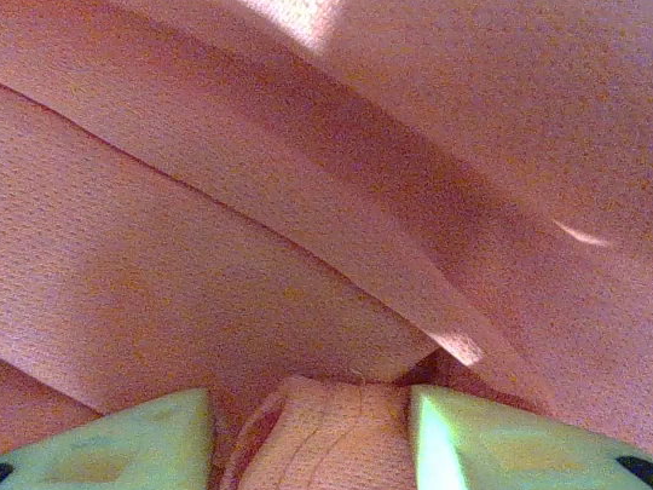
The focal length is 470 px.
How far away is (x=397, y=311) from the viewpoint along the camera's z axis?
0.084 meters

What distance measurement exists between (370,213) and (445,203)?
15 millimetres

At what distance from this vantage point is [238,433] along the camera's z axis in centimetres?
8.6

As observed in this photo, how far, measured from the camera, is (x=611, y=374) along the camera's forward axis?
8.9 centimetres

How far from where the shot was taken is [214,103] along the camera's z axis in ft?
0.258

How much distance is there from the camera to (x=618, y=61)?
0.211 ft

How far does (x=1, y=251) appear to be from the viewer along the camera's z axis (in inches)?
3.19

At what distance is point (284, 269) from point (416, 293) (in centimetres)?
2.4

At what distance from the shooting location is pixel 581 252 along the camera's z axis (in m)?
0.084

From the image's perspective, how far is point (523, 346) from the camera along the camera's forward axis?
0.090 metres

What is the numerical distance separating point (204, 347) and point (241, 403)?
0.013m

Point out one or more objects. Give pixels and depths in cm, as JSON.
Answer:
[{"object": "t-shirt", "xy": [335, 454], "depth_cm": 8.1}]

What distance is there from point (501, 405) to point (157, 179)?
0.070 m

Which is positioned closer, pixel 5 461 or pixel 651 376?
pixel 5 461

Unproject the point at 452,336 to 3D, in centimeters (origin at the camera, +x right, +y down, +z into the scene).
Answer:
(2.2, 1.6, 8.4)

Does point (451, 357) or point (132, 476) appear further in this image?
point (451, 357)

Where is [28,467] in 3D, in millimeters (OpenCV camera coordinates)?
(-41, 30, 63)
